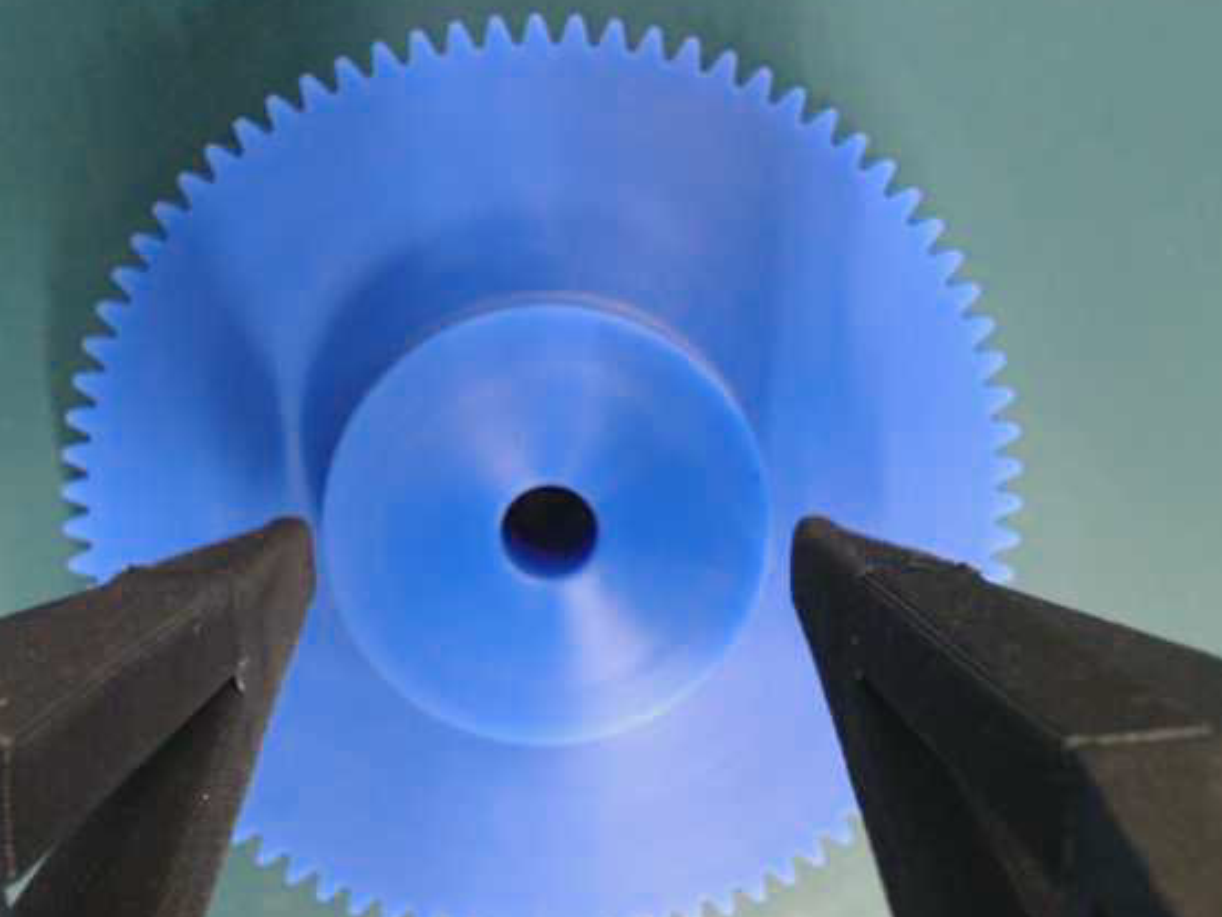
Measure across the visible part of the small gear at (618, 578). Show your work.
Actual size ≈ 11.4 cm
Endpoints: (312, 78), (794, 866)
Size in pixels = sqrt((794 - 312)^2 + (866 - 78)^2) = 924 px
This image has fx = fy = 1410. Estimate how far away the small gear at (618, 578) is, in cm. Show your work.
Depth = focal length * actual size / size in pixels = 1410 * 11.4 / 924 = 17.4 cm
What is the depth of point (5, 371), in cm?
17.9
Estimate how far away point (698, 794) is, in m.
0.176
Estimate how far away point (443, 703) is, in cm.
16.0
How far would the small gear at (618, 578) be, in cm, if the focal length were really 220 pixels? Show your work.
Depth = focal length * actual size / size in pixels = 220 * 11.4 / 924 = 2.7 cm
